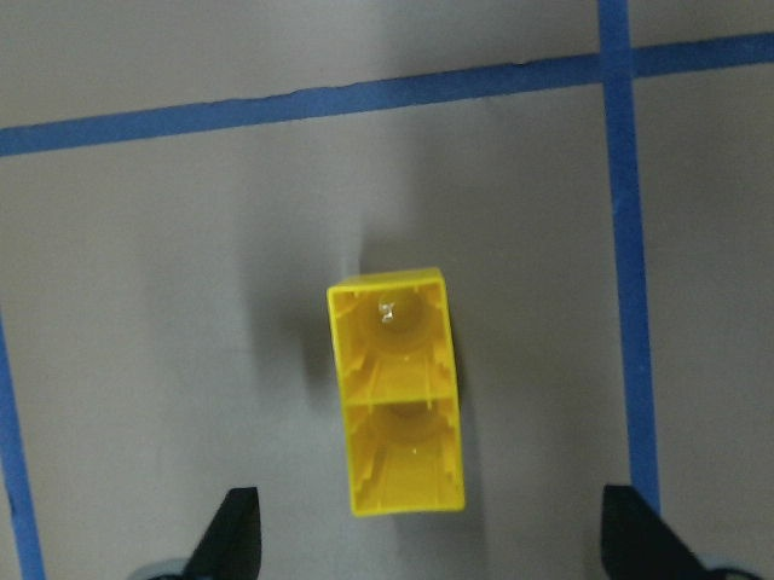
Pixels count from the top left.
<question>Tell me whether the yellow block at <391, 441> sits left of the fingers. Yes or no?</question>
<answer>yes</answer>
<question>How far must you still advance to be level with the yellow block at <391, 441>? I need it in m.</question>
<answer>roughly 0.020 meters</answer>
